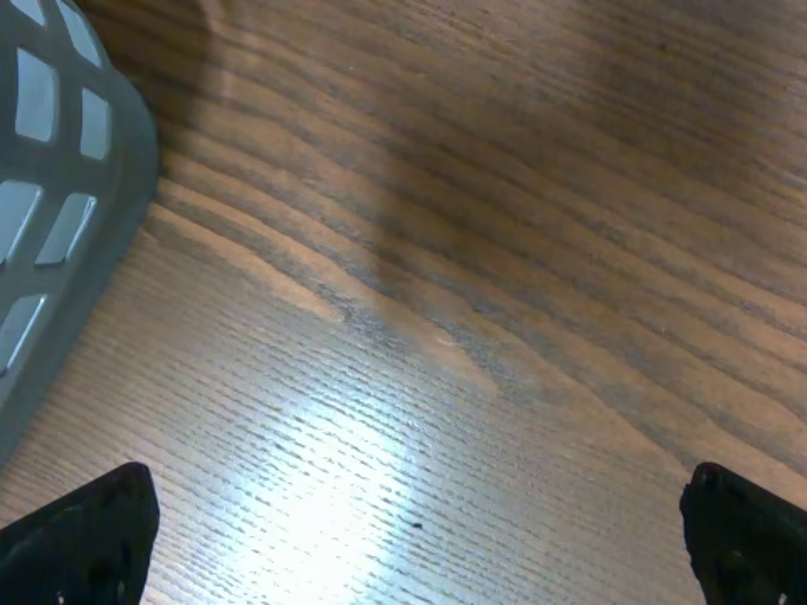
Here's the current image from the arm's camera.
Going 10 cm along the direction the fingers point: short of the grey basket at <15, 135> still? Yes or no?
no
Which way should the end effector shift to line up with the grey basket at <15, 135>, left or right? Reply in plain English.
In this image, the grey basket at <15, 135> sits on the gripper's left.
How far above or below the gripper's pointing line does the grey basket at <15, 135> sit in the in-hand camera, in cm? Reply in plain English.
To line the gripper up with the grey basket at <15, 135> in its own frame, it must move 5.3 cm up.
